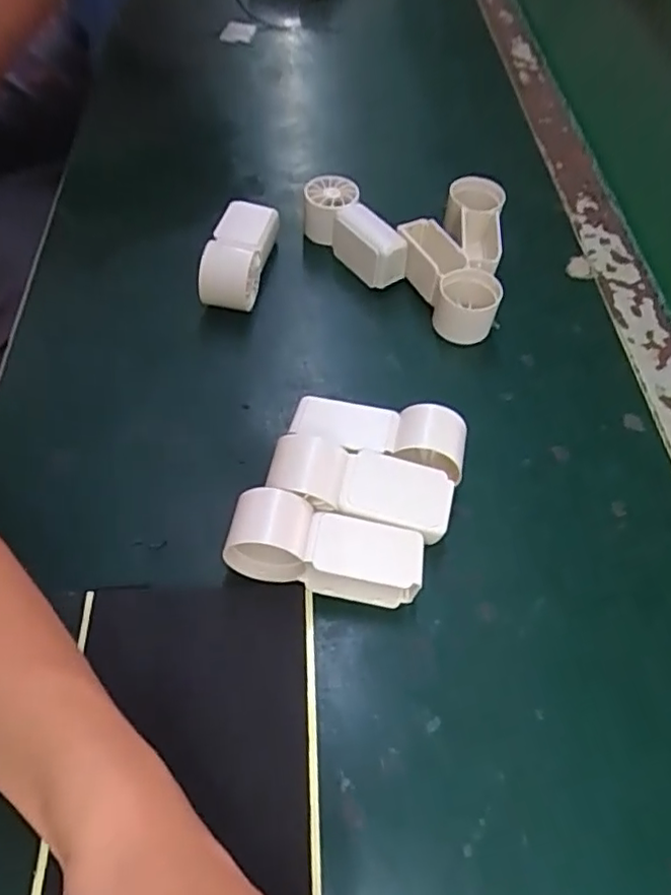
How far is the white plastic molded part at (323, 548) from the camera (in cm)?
30.7
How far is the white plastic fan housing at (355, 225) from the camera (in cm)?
44.8
